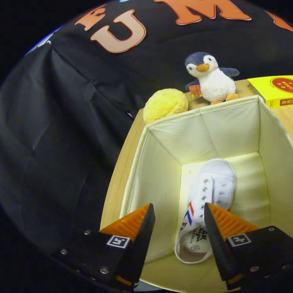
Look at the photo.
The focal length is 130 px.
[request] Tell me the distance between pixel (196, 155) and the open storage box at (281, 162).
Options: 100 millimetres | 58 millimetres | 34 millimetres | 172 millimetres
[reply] 172 millimetres
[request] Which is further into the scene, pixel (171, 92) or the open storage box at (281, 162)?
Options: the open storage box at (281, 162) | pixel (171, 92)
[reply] pixel (171, 92)
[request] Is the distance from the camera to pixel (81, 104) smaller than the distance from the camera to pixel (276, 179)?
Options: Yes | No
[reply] No
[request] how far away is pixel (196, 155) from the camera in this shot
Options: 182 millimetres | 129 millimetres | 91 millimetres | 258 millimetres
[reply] 258 millimetres
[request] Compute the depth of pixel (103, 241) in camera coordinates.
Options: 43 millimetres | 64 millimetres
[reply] 64 millimetres
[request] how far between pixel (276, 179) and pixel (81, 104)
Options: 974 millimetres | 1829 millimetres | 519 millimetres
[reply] 974 millimetres
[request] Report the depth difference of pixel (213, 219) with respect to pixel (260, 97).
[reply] -29 millimetres
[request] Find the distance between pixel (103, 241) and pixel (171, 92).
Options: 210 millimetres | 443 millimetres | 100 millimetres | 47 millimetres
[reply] 443 millimetres
